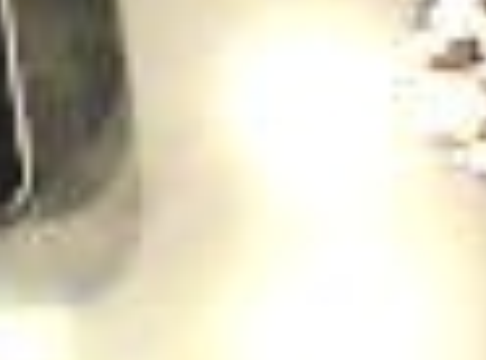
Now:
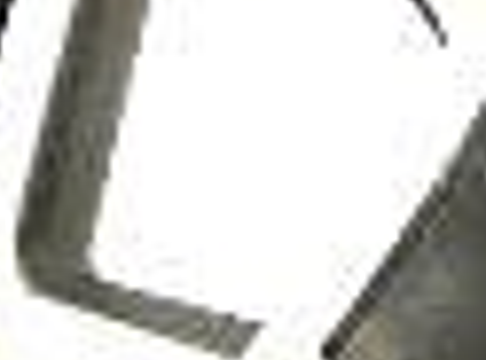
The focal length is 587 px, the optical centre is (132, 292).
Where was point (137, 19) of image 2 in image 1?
out of view
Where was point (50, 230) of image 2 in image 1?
out of view
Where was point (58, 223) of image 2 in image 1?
out of view
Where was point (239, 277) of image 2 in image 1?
out of view
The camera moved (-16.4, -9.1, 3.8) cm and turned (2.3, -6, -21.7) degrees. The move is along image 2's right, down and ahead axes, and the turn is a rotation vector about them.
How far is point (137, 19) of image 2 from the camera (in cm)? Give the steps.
In image 1: out of view, so can't triangulate
Depth ≈ 42.7 cm
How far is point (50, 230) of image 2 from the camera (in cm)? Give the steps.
In image 1: out of view, so can't triangulate
Depth ≈ 42.9 cm
